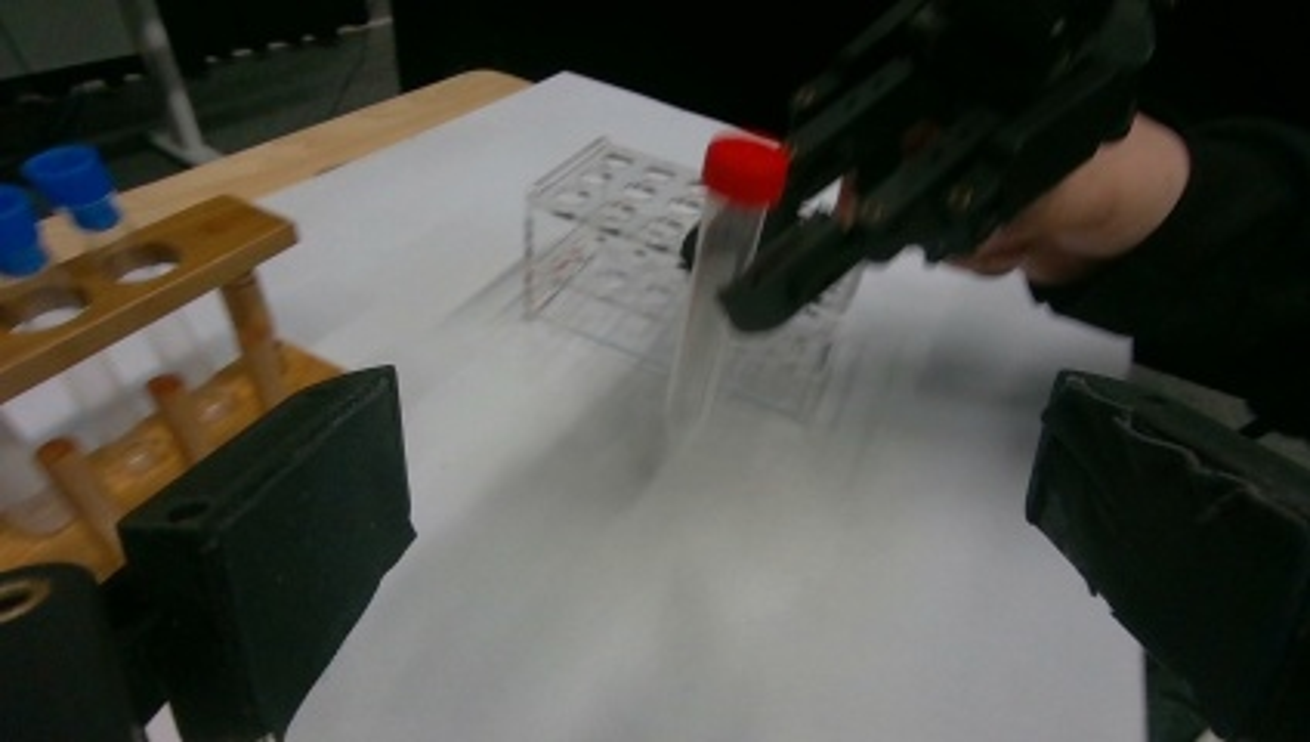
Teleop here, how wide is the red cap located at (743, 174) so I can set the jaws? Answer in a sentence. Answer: The real width of the red cap located at (743, 174) is roughly 1.9 cm.
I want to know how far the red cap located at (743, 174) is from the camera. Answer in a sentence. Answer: The camera sees the red cap located at (743, 174) at a depth of 16.2 cm.
